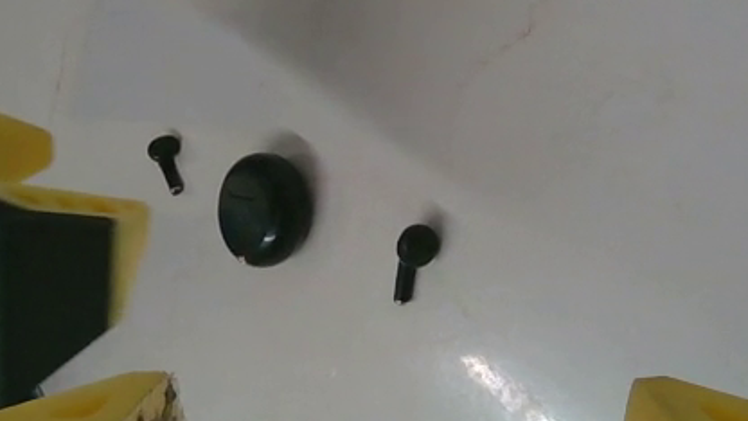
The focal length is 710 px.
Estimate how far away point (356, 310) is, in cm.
27.9
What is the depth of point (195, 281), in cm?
36.1
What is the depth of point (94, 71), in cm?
45.4
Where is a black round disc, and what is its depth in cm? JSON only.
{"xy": [265, 198], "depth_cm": 29.2}
